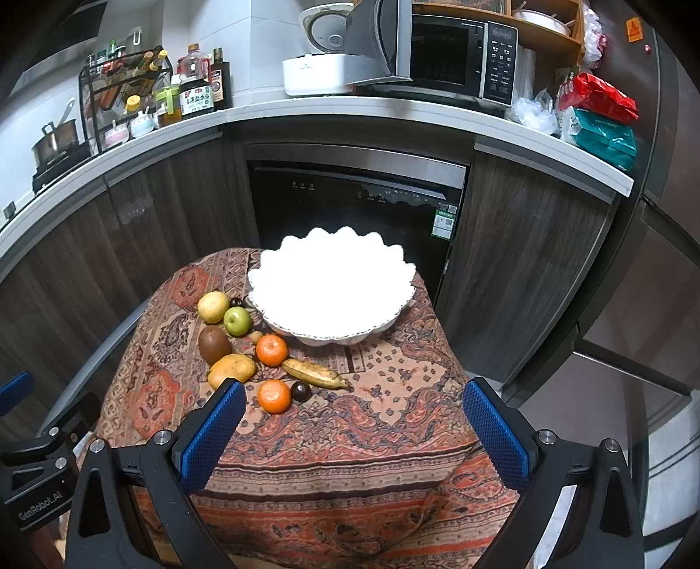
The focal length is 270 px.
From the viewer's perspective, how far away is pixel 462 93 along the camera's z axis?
1.658 ft

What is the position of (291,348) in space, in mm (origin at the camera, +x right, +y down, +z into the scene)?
(-100, 75, 418)

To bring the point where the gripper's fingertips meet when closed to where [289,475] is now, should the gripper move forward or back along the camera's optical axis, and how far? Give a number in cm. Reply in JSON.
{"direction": "forward", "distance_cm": 14.0}

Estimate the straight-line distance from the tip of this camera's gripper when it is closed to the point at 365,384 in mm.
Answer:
256

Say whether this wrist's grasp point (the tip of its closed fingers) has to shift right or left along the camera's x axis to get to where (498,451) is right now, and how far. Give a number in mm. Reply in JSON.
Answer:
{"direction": "right", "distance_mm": 49}

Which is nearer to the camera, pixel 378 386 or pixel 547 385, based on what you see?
pixel 378 386

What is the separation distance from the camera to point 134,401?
0.308 meters

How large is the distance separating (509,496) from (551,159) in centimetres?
53.4

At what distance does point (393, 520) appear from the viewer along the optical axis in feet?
0.758

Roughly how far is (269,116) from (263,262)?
0.372m

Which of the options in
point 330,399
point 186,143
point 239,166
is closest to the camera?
point 330,399

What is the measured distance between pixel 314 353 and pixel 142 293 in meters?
0.507

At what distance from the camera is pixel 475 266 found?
58.1 cm

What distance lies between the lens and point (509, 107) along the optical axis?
465mm

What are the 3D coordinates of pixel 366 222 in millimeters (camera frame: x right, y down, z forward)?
(31, -192, 640)

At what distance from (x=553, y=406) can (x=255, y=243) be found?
1.066m

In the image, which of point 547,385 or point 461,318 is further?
point 461,318

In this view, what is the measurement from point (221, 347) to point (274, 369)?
0.087 m

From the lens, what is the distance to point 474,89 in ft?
1.573

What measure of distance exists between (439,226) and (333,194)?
0.266m

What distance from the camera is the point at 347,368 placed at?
392 mm

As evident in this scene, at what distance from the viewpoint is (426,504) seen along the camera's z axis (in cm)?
23.8

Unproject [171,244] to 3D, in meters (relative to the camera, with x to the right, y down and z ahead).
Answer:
(-0.480, -0.149, 0.582)

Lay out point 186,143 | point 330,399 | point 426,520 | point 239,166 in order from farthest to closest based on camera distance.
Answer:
point 239,166 > point 186,143 > point 330,399 > point 426,520

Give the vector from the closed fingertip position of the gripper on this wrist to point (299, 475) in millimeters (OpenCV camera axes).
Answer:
(-66, 173, 142)

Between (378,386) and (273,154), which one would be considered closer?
(378,386)

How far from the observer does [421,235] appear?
0.595m
